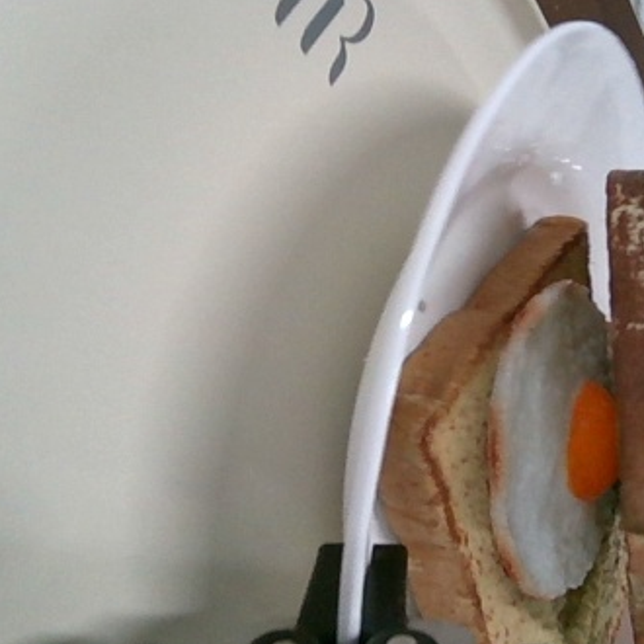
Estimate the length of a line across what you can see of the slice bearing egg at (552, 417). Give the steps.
Physical size ≈ 7.8 cm
Edge pixels: (552, 285), (552, 598)
Apparent size = 598 - 285 = 313 px
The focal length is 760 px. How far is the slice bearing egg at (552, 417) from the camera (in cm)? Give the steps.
Distance = focal length × physical size / apparent size = 760 × 7.8 / 313 = 18.9 cm
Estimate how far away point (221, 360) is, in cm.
15.2
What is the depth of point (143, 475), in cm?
13.6
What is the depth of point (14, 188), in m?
0.114
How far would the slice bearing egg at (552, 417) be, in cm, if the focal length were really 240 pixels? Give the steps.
Distance = focal length × physical size / apparent size = 240 × 7.8 / 313 = 6.0 cm
